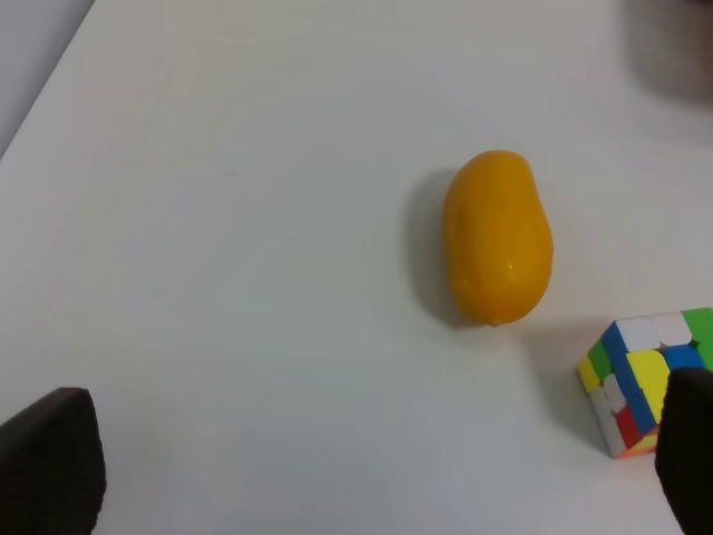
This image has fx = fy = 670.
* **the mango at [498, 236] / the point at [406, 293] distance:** 6 cm
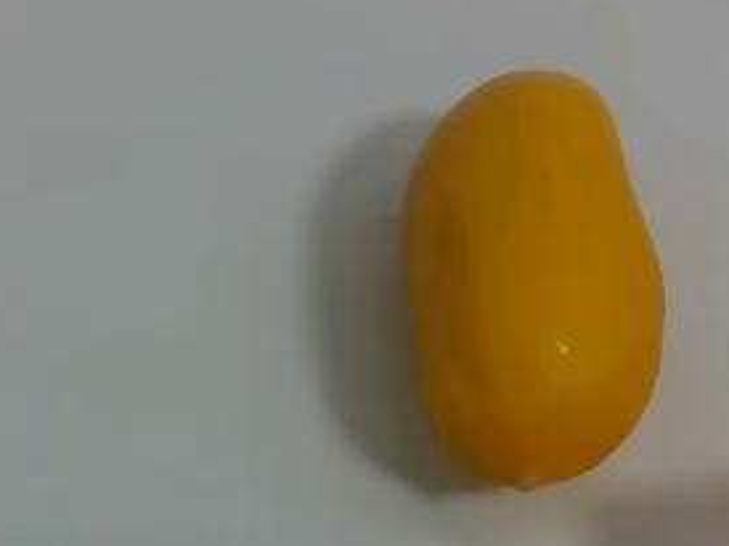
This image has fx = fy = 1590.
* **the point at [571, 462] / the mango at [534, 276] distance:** 3 cm
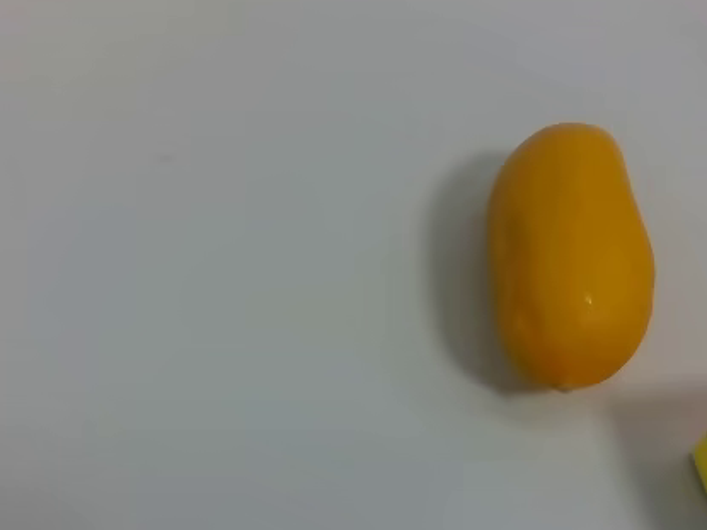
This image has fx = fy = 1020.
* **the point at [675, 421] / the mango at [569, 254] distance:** 7 cm
